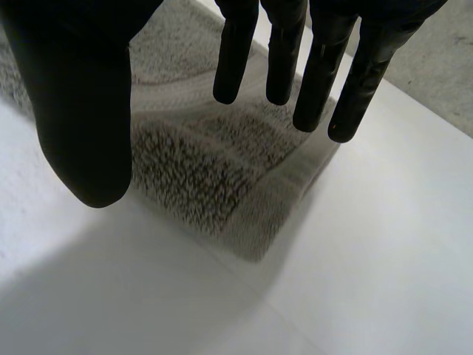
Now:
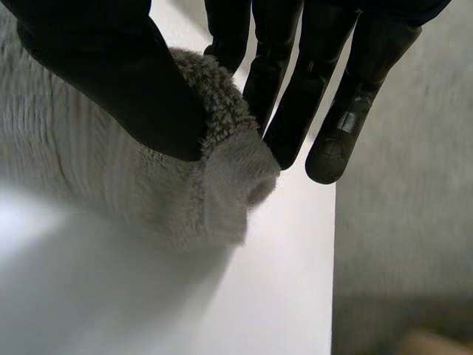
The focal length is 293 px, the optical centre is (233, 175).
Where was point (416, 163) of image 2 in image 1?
out of view
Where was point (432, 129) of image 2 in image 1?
out of view
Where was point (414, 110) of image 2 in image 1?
out of view
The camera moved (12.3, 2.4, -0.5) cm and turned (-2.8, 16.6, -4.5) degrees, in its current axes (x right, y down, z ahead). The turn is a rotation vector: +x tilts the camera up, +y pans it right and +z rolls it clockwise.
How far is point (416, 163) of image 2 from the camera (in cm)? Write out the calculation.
In image 1: out of view, so can't triangulate
Depth by eye ≈ 58.5 cm
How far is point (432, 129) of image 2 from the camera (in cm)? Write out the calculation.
In image 1: out of view, so can't triangulate
Depth by eye ≈ 55.5 cm
